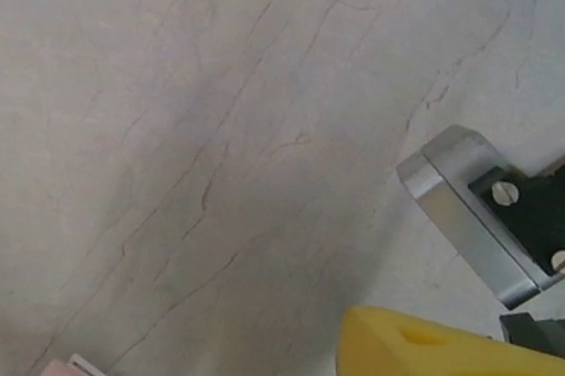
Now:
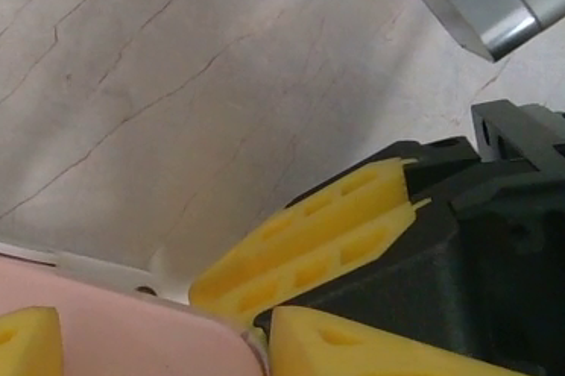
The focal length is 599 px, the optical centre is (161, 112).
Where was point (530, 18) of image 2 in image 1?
moved
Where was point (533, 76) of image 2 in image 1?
hidden
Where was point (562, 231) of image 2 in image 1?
moved
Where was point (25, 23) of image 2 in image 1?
[102, 245]
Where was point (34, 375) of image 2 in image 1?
on the gripper
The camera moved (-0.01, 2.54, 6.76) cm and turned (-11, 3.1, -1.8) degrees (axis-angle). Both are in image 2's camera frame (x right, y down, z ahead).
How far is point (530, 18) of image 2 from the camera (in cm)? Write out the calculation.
Match in image 1: it moved, so can't triangulate
Depth by eye: about 9.8 cm
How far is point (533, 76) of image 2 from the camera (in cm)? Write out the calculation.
Match in image 1: hidden, so can't triangulate
Depth by eye: about 24.8 cm
